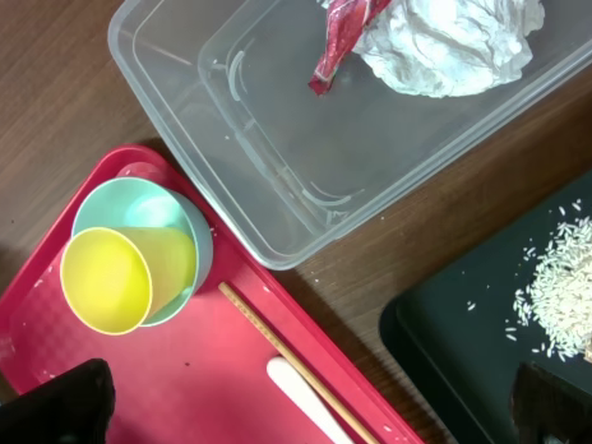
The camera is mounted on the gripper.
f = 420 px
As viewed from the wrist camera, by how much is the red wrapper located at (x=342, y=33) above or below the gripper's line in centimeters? 7.5 up
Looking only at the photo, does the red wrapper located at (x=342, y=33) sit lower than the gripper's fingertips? no
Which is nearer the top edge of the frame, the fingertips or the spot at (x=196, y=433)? the fingertips
